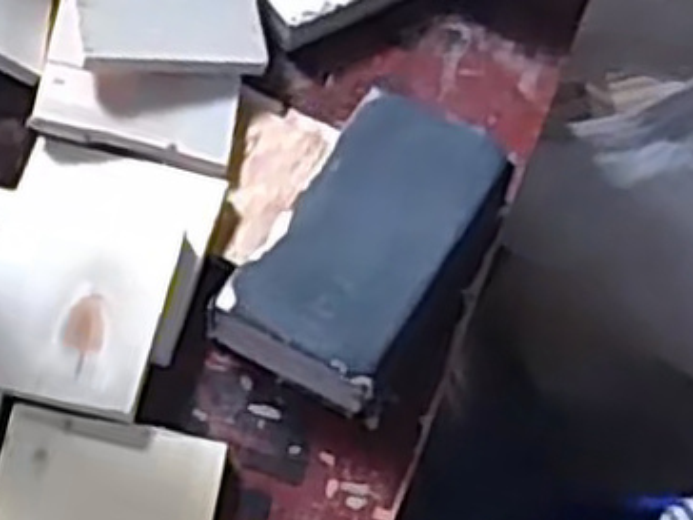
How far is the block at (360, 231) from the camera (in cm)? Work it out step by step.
Endpoints: (445, 113), (280, 378)
True size: about 13.6 cm
Size in pixels = sqrt((445 - 280)^2 + (378 - 113)^2) = 312 px
Focal length: about 1330 px
Distance from the camera = focal length * true size / size in pixels = 1330 * 13.6 / 312 = 58.0 cm
